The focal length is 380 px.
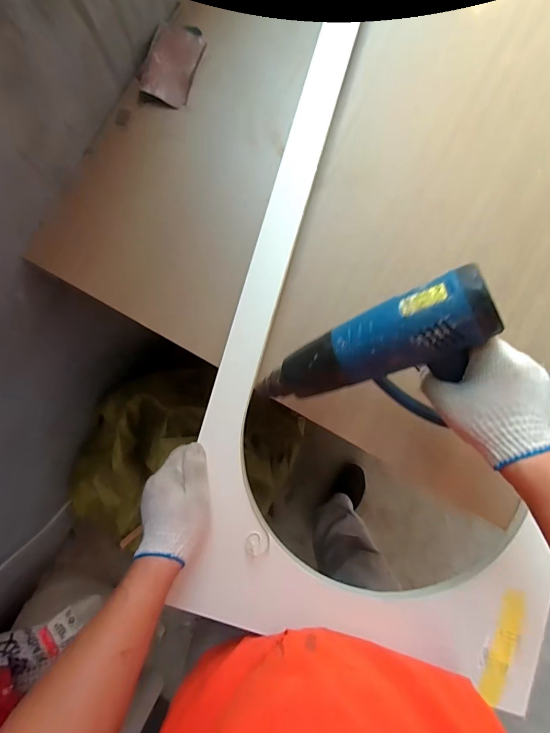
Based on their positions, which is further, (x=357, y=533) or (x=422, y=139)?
(x=357, y=533)

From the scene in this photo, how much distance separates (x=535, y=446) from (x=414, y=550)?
1073 millimetres

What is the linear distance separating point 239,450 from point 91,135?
48.6cm

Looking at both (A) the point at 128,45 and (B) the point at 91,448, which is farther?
(B) the point at 91,448

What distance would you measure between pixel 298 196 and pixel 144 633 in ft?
1.769

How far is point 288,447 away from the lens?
43.99 inches

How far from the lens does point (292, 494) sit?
1296 mm

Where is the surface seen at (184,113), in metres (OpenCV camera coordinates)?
(-0.129, -0.363, 0.547)

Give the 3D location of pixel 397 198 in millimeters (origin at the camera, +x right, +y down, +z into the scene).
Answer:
(172, -237, 537)

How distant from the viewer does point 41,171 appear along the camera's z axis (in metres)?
0.492

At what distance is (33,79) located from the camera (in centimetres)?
43.1

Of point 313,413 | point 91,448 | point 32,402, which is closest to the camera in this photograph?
point 313,413

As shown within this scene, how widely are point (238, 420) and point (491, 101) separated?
57.8cm

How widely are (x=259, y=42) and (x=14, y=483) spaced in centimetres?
89.8

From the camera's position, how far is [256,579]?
0.483 meters

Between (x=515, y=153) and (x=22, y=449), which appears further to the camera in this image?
(x=22, y=449)

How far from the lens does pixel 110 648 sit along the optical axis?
1.178 ft

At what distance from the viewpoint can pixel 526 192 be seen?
1.741ft

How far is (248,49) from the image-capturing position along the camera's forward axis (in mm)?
547

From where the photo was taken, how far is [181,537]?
0.433 meters

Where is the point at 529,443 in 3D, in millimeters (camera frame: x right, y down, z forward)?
(226, 68, 338)

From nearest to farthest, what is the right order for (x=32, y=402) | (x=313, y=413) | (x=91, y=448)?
1. (x=313, y=413)
2. (x=32, y=402)
3. (x=91, y=448)

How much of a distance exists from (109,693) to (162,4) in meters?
0.823
